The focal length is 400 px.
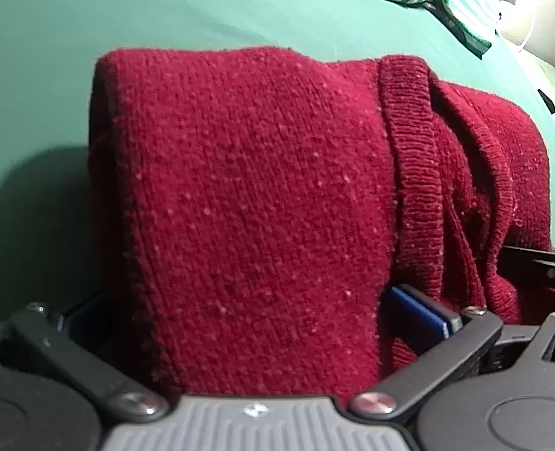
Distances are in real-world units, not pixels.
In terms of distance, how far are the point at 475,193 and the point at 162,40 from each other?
0.651 feet

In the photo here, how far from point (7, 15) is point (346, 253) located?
0.24 m

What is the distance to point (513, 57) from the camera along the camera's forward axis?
1.676ft

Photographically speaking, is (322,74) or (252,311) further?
(322,74)

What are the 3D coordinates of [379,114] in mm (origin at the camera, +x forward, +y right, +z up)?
(150, 40, 43)

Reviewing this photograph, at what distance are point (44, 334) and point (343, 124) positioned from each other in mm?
107

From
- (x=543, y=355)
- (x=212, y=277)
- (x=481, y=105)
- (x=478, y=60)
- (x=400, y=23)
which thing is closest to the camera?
(x=543, y=355)

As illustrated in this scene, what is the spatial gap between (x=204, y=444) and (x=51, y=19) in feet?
0.81

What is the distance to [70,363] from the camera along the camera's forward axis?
7.0cm

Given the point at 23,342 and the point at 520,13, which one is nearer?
the point at 23,342

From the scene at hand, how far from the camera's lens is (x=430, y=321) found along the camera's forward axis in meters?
0.10

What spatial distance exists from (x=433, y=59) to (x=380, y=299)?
0.33m

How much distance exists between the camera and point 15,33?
7.08 inches

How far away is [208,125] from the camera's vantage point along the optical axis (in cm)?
11.3

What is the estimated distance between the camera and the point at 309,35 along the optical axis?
0.945 feet

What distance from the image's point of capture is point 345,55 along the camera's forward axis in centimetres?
29.6

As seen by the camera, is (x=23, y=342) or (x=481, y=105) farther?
(x=481, y=105)

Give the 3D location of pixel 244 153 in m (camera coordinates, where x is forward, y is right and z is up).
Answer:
(0.113, -0.009, 0.020)

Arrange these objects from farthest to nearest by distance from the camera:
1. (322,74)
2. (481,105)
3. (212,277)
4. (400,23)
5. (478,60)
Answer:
(478,60)
(400,23)
(481,105)
(322,74)
(212,277)

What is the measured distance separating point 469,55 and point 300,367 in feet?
1.49

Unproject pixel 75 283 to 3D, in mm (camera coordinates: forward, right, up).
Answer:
(151, -83, -26)

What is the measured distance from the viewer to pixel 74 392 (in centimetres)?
6.1

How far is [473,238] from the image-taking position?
0.18 meters
